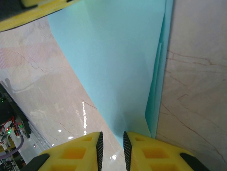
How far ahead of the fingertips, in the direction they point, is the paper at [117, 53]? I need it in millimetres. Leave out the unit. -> 6
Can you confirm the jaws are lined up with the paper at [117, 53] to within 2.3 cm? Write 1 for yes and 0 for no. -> 0
